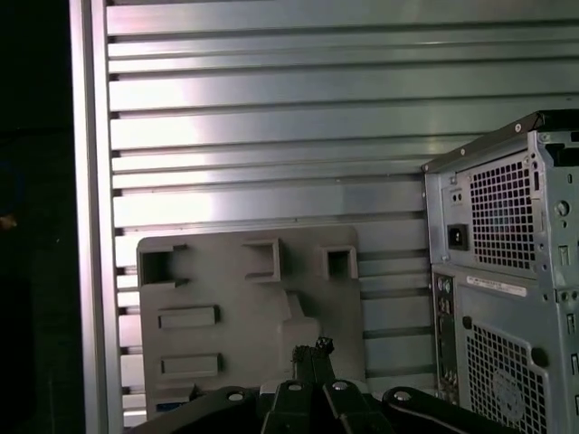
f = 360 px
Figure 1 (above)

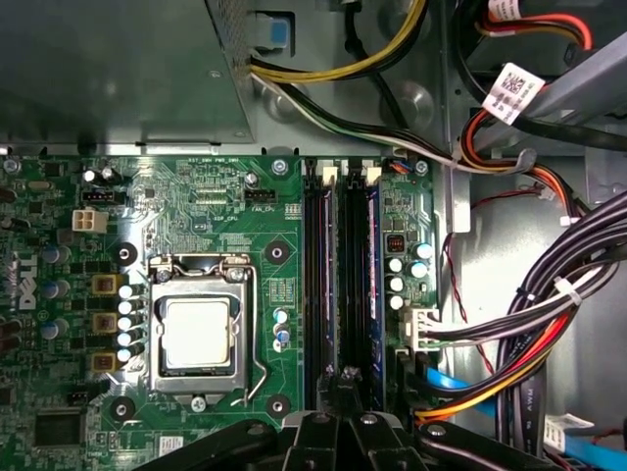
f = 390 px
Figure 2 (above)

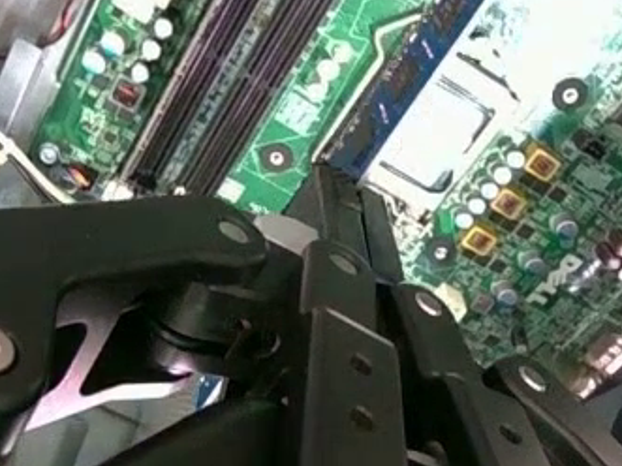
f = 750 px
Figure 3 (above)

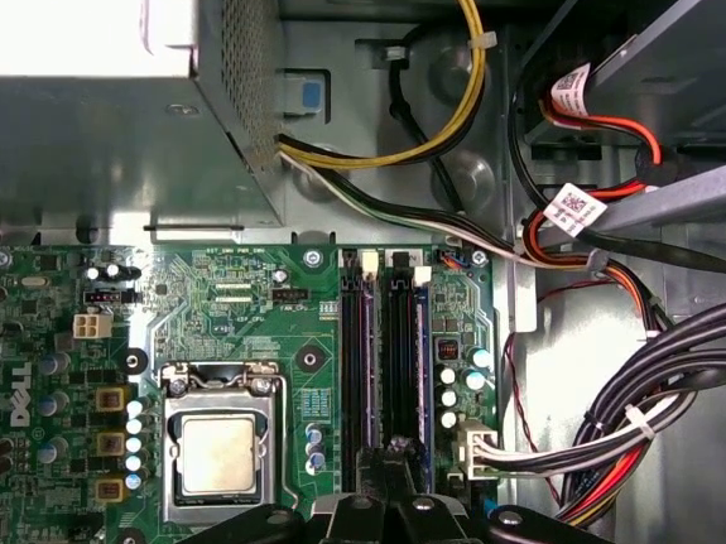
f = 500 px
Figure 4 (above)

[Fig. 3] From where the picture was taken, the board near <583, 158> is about 28 cm away.
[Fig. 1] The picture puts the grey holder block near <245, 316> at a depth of 35 cm.
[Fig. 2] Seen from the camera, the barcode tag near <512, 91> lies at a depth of 13 cm.
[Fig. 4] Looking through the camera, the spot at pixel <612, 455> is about 17 cm away.
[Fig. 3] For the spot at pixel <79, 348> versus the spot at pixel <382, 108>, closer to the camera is the spot at pixel <79, 348>.
